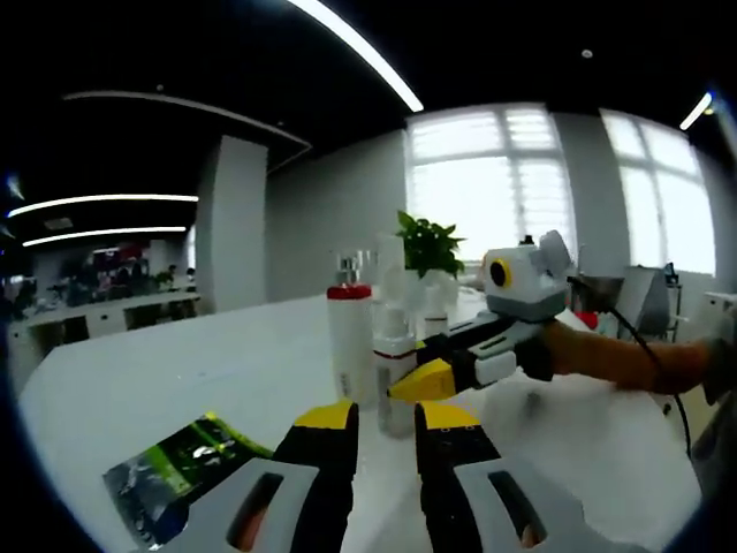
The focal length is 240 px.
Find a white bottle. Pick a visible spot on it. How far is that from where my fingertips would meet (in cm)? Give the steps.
Where the fingertips would meet: pixel (375, 385), depth ~ 12.4 cm
White bottle: pixel (395, 345), depth ~ 17.6 cm
Ahead = object depth - fingertip depth = 17.6 - 12.4 = 5.2 cm
Right of the fingertips ~ 1.3 cm
Down from the fingertips ~ -1.1 cm
Distance = sqrt(ahead**2 + right**2 + down**2) = sqrt(5.2**2 + 1.3**2 + (-1.1)**2) = 5.5 cm
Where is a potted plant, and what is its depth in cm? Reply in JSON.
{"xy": [431, 244], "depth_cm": 94.9}
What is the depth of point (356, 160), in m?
2.730
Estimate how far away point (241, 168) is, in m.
2.271
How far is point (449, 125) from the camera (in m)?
2.155
